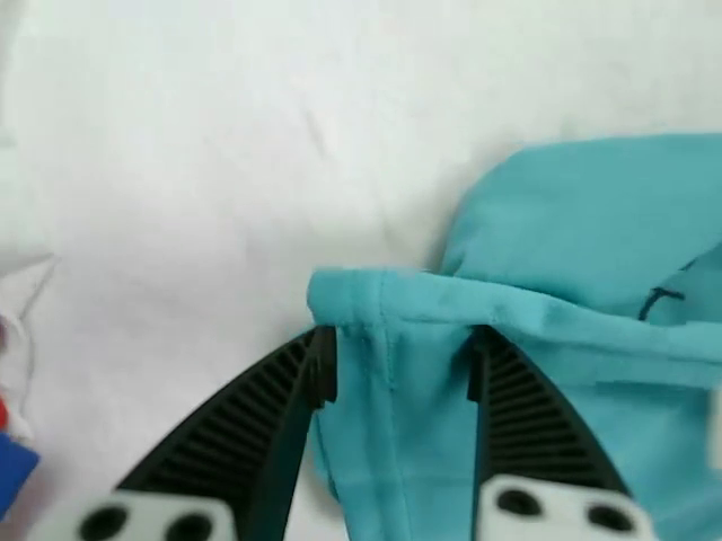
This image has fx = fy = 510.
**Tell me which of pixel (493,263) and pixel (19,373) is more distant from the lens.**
pixel (19,373)

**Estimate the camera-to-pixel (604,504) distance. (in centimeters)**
around 7.4 cm

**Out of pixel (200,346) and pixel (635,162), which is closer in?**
pixel (635,162)

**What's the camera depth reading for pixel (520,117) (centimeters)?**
around 15.7 cm

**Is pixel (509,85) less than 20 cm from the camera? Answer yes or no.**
yes

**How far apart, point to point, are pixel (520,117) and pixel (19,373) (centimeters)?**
around 18.9 cm

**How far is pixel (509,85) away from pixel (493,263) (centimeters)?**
around 5.7 cm

